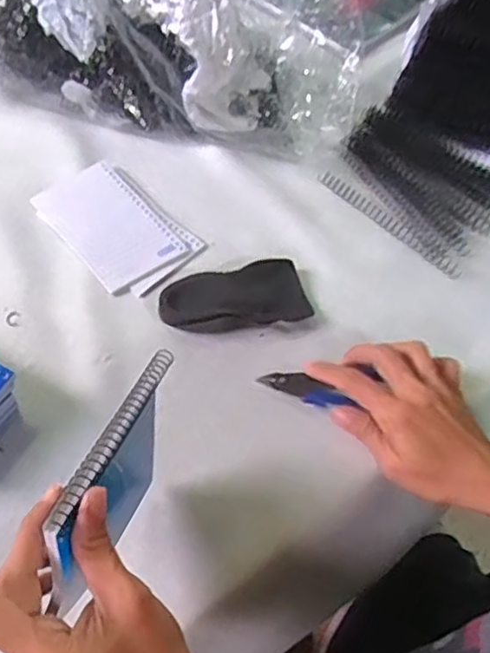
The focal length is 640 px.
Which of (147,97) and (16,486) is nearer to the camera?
(16,486)

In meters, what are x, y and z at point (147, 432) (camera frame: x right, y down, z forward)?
(-0.065, 0.070, 0.400)

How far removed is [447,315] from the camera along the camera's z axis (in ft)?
1.802

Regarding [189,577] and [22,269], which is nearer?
[189,577]

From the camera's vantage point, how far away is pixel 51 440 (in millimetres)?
439

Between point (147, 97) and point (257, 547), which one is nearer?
point (257, 547)

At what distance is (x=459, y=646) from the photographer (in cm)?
33.2

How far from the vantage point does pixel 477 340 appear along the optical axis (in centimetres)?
54.4

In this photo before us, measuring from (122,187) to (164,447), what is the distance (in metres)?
0.255

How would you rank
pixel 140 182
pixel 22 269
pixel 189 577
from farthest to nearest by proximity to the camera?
pixel 140 182
pixel 22 269
pixel 189 577

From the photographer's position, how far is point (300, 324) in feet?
1.715

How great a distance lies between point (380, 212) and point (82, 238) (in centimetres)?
26.5

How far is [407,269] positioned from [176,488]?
282 millimetres

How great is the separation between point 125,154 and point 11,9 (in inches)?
6.02

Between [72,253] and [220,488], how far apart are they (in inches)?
9.44

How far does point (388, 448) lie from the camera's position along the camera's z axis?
0.436 metres

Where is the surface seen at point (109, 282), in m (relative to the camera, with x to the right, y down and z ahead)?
(-0.114, -0.033, 0.524)

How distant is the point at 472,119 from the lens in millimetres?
660

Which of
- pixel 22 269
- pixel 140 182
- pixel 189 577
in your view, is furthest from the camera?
pixel 140 182

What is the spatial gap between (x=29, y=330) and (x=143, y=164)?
204 mm

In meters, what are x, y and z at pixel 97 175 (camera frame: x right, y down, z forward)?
(-0.138, -0.133, 0.591)

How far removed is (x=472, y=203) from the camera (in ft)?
2.040

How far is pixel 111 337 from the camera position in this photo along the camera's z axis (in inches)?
19.51
